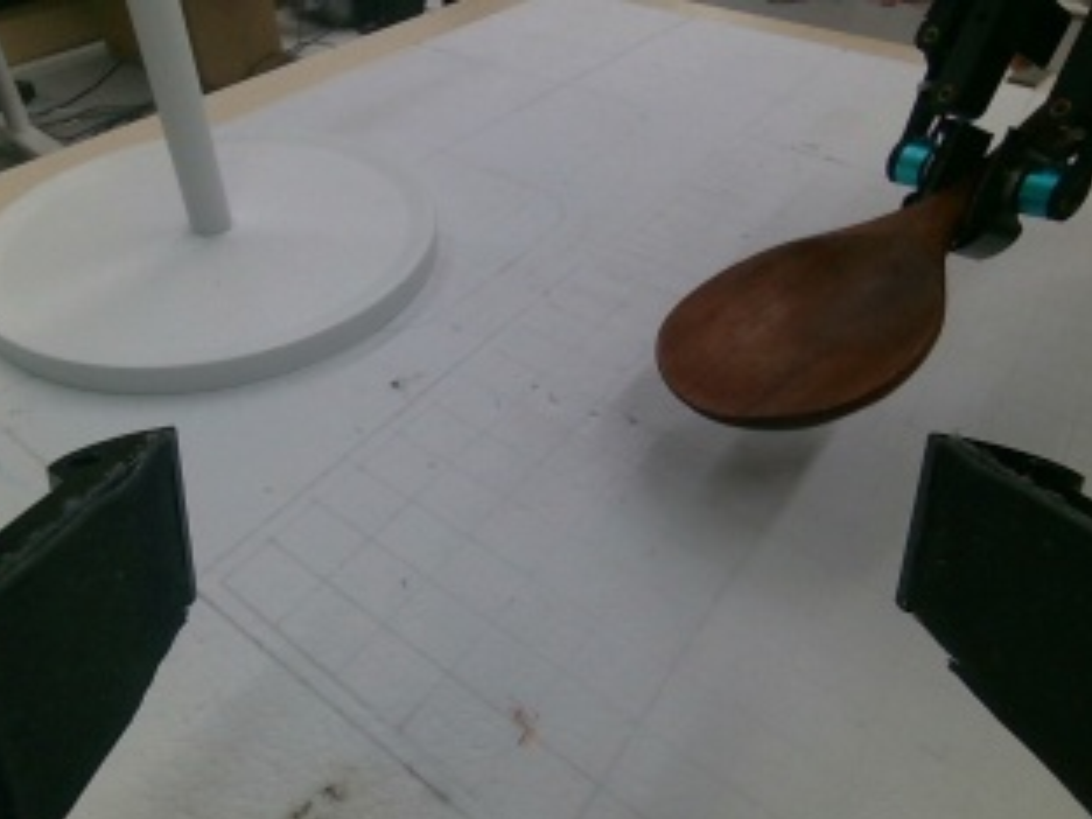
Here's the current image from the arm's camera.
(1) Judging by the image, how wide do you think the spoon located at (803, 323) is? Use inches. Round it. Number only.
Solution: 3
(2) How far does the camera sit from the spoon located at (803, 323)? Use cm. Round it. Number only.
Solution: 23
